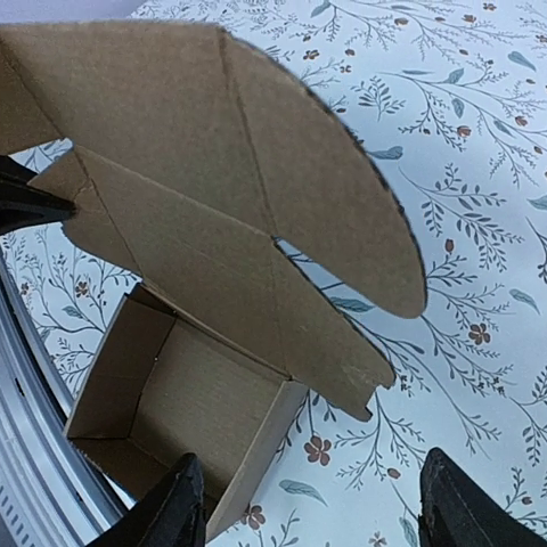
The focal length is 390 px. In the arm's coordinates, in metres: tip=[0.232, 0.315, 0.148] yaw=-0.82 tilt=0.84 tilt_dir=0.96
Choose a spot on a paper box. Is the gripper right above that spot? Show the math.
Paper box: at (204, 158)
Where the gripper would land: (360, 441)
Gap right in the picture ≈ -0.013 m
Gap up in the picture ≈ 0.070 m
Picture right, in the arm's axes = (cos(yaw), sin(yaw)) = (cos(-0.82), sin(-0.82)) = (0.682, -0.731)
Picture up, in the arm's axes = (-sin(yaw), cos(yaw)) = (0.731, 0.682)
Move = gap right * picture right + gap up * picture up = -0.013 * (0.682, -0.731) + 0.070 * (0.731, 0.682) = (0.042, 0.057) m
Goal = tip + move = (0.232, 0.315) + (0.042, 0.057) = (0.274, 0.372) m
Distance to move = sqrt(0.042^2 + 0.057^2) = 0.071 m
Lined up (within 0.02 m)? 0.071 >= 0.02, so no
